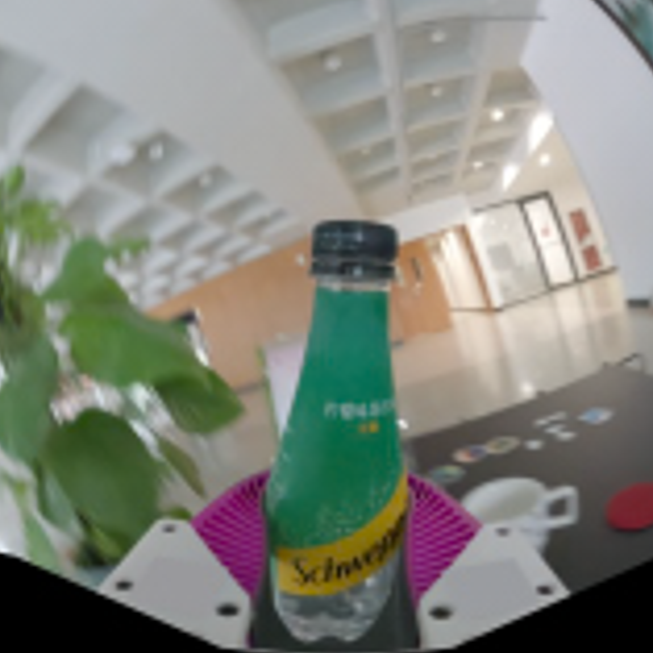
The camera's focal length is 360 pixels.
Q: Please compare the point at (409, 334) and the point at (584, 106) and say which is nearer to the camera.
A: the point at (584, 106)
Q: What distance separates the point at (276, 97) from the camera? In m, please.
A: 2.84 metres
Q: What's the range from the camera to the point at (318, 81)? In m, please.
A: 3.12 metres
